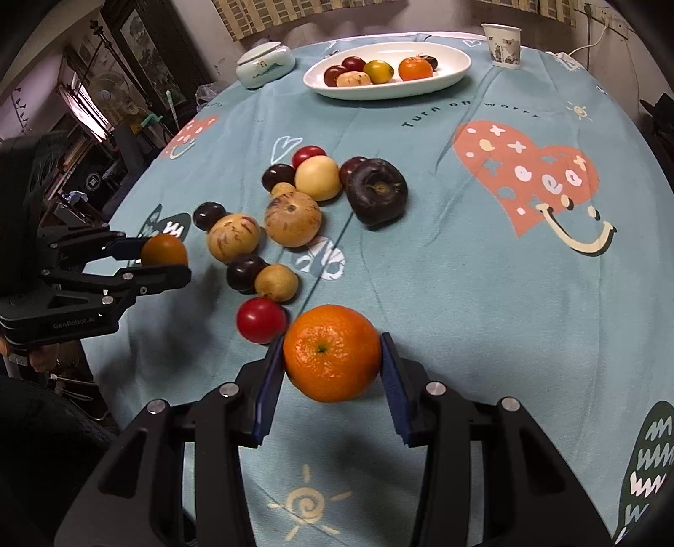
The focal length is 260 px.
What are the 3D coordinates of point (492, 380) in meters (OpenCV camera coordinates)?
(0.087, 0.058, 0.115)

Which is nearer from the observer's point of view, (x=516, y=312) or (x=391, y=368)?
(x=391, y=368)

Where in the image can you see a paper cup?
(502, 44)

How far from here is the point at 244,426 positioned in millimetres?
62

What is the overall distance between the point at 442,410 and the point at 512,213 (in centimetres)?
15.9

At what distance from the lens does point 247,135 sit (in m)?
0.318

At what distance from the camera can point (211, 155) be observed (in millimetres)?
326

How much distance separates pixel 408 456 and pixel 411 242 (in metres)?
0.135

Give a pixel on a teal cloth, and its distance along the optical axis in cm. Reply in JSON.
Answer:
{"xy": [464, 295], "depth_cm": 14.2}

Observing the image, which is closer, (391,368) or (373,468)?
(391,368)

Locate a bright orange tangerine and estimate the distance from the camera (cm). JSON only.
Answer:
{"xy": [332, 352], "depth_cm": 9.5}

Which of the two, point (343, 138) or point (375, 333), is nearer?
point (375, 333)

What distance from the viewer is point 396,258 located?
16.7cm

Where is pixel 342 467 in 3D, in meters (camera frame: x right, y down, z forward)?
(0.005, 0.107, 0.114)

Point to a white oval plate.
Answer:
(453, 70)

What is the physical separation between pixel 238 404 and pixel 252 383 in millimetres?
10

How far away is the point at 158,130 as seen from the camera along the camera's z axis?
5.102ft

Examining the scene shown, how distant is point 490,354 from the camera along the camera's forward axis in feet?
0.399

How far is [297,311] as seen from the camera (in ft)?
0.560

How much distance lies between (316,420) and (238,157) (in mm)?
308

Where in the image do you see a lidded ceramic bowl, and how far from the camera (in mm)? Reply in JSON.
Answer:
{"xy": [264, 65], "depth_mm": 391}

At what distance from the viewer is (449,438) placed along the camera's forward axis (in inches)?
2.05

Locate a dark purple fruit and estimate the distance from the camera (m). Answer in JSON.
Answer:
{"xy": [376, 192], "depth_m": 0.172}
